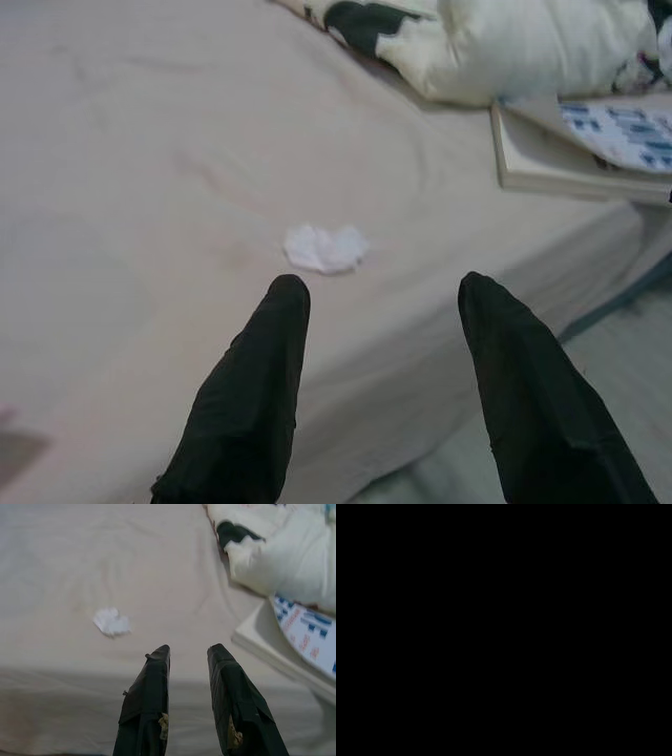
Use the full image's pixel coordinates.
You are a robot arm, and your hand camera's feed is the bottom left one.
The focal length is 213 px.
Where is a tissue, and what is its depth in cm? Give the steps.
Pixel: (111, 621)
Opposite edges: (96, 626), (128, 617)
Size in pixels = sqrt((128 - 96)^2 + (626 - 617)^2) = 33 px
Actual size: about 5.2 cm
Depth = focal length * actual size / size in pixels = 213 * 5.2 / 33 = 33.6 cm
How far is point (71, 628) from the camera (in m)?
0.34
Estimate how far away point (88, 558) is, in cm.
48.9
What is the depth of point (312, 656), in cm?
28.1
